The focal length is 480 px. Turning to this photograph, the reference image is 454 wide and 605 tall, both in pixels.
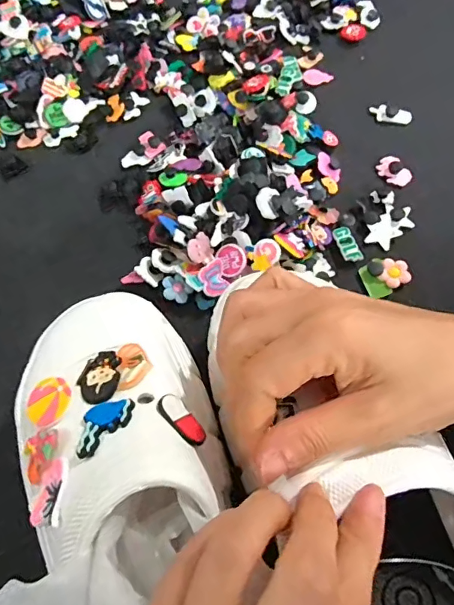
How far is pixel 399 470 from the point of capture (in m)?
0.208

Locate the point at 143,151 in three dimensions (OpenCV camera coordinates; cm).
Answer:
(-7.6, -13.7, 42.1)

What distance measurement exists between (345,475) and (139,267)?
214 mm

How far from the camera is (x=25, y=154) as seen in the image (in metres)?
0.433

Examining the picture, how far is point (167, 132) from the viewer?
1.398 feet

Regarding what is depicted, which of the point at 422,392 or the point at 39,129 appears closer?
the point at 422,392

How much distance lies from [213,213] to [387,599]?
0.262 m

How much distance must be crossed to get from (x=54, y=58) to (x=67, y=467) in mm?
407

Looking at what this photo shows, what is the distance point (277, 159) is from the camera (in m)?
0.400

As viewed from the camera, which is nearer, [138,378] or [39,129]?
[138,378]

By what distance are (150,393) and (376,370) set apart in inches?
4.45

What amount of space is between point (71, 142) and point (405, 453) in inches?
15.05

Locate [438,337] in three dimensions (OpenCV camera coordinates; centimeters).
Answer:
(9.2, 1.5, 21.1)

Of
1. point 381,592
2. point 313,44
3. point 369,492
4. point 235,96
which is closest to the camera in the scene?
point 369,492

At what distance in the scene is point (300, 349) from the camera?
7.99 inches

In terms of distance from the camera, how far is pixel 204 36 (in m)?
0.476

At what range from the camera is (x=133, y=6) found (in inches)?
20.01

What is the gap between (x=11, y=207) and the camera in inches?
16.53

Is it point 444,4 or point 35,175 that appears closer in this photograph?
point 35,175

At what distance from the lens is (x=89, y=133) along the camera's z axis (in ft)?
1.434

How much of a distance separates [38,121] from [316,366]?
14.85 inches

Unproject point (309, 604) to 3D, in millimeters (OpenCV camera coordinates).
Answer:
(24, 89, 149)

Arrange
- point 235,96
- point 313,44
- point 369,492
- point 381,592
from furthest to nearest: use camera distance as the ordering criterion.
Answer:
point 313,44, point 235,96, point 381,592, point 369,492
